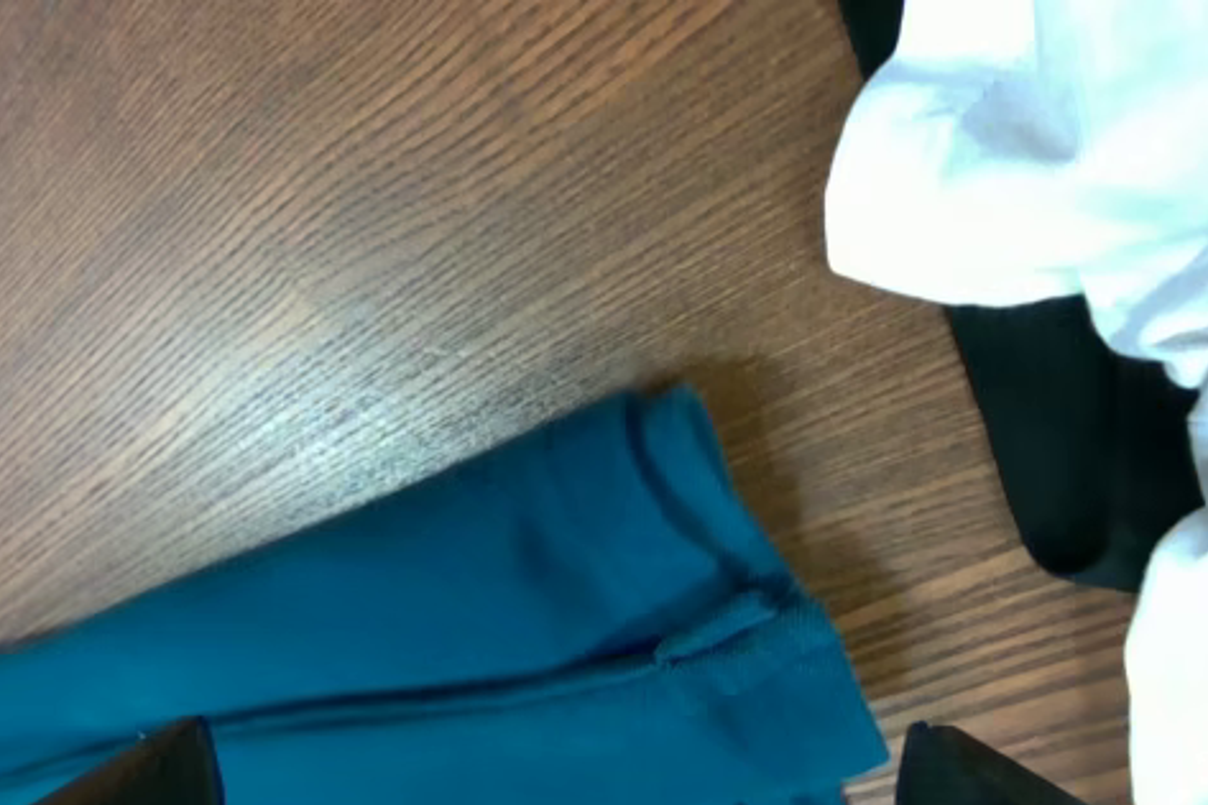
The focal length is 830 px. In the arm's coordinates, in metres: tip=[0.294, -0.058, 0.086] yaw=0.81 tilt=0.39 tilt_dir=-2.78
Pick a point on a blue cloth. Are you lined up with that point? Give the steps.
Blue cloth: pixel (514, 673)
Going straight down, the gripper lands at: (730, 512)
Error right in the image ≈ -0.054 m
Error up in the image ≈ -0.051 m
Image right, in the arm's axes = (cos(yaw), sin(yaw)) = (cos(0.81), sin(0.81)) = (0.689, 0.724)
Image up, in the arm's axes = (-sin(yaw), cos(yaw)) = (-0.724, 0.689)
Move = error right · image right + error up · image up = -0.054 · (0.689, 0.724) + (-0.051) · (-0.724, 0.689) = (0.000, -0.074) m
Target = tip + move = (0.294, -0.058) + (0.000, -0.074) = (0.294, -0.132) m
Distance to move = √(0.000² + (-0.074)²) = 0.074 m
Lined up (within 0.02 m)? 0.074 ≥ 0.02, so no
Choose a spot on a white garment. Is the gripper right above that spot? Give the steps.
White garment: pixel (1132, 154)
Going straight down, the gripper lands at: (730, 512)
Error right in the image ≈ 0.057 m
Error up in the image ≈ 0.069 m
Image right, in the arm's axes = (cos(yaw), sin(yaw)) = (cos(0.81), sin(0.81)) = (0.689, 0.724)
Image up, in the arm's axes = (-sin(yaw), cos(yaw)) = (-0.724, 0.689)
Move = error right · image right + error up · image up = 0.057 · (0.689, 0.724) + 0.069 · (-0.724, 0.689) = (-0.011, 0.089) m
Target = tip + move = (0.294, -0.058) + (-0.011, 0.089) = (0.283, 0.031) m
Distance to move = √((-0.011)² + 0.089²) = 0.090 m
Lined up (within 0.02 m)? 0.090 ≥ 0.02, so no
